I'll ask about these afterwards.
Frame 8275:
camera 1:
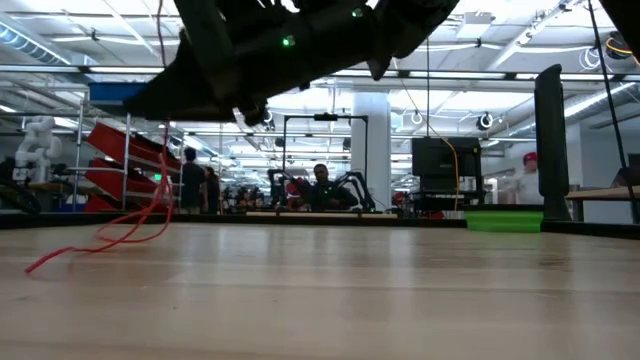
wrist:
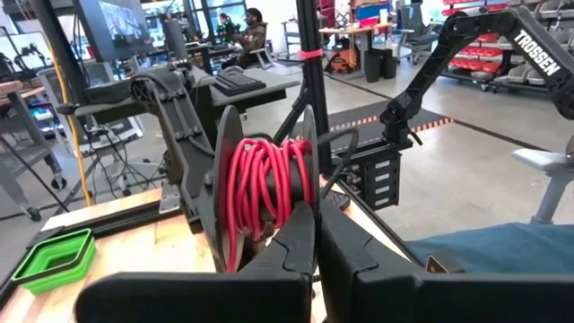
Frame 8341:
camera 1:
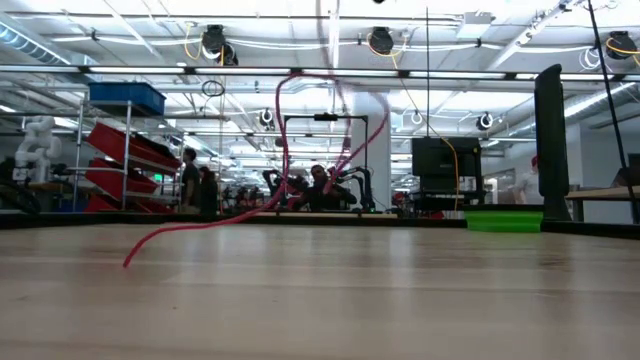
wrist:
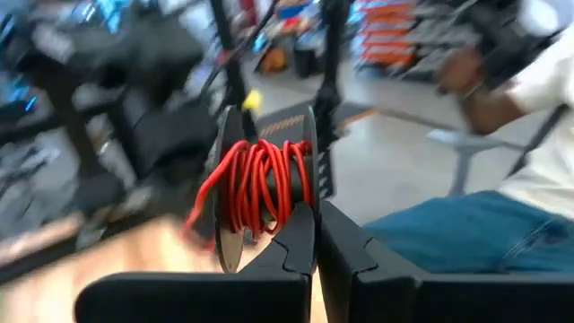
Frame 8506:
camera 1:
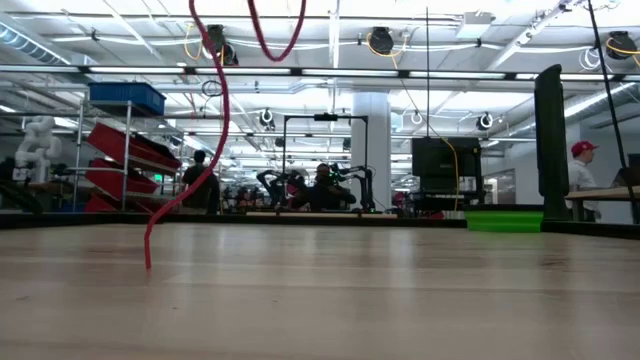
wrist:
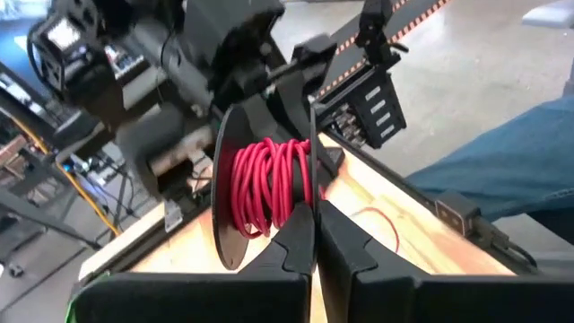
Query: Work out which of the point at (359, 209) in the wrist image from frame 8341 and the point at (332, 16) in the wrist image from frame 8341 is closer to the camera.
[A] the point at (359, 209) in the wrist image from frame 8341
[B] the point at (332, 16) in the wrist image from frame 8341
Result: [B] the point at (332, 16) in the wrist image from frame 8341
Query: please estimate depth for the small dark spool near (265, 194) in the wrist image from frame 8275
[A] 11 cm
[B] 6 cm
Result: [A] 11 cm
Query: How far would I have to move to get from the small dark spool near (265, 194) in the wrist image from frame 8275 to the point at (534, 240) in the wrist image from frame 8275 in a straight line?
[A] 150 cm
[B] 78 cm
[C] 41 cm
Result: [B] 78 cm
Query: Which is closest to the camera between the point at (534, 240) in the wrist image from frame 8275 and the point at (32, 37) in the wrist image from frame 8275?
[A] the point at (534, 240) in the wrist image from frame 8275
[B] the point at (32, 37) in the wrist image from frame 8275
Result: [A] the point at (534, 240) in the wrist image from frame 8275
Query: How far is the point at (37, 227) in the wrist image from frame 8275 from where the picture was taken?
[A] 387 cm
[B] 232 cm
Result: [B] 232 cm
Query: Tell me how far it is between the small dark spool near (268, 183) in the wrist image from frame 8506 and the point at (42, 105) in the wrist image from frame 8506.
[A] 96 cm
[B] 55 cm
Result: [A] 96 cm
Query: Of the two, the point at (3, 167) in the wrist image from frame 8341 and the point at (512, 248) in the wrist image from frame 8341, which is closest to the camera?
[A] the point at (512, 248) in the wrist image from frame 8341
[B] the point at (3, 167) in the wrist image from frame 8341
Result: [A] the point at (512, 248) in the wrist image from frame 8341
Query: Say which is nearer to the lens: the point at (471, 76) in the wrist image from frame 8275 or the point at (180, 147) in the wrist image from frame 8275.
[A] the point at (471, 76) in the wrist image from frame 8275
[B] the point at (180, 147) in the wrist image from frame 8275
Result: [B] the point at (180, 147) in the wrist image from frame 8275
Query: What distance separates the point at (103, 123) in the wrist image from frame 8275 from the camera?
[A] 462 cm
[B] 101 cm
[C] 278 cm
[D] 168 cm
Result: [B] 101 cm
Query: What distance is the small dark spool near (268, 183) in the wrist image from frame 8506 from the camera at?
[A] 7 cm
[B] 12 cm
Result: [B] 12 cm
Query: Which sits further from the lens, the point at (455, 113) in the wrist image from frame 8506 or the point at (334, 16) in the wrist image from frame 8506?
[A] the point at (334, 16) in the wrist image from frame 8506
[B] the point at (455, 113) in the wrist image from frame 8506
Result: [A] the point at (334, 16) in the wrist image from frame 8506
